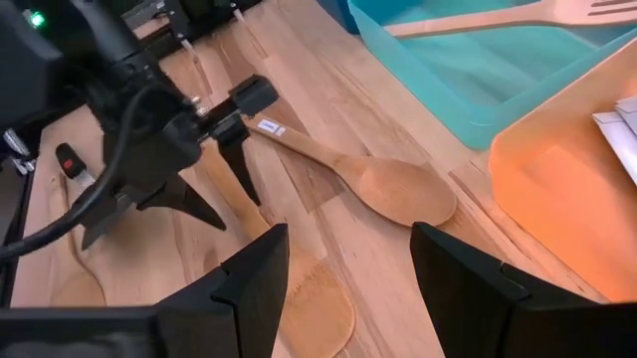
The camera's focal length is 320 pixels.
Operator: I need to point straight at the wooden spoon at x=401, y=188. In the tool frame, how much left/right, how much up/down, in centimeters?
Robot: Shift 5.9 cm right and 5.5 cm down.
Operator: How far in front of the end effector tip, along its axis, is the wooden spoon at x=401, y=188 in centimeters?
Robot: Still 17.9 cm.
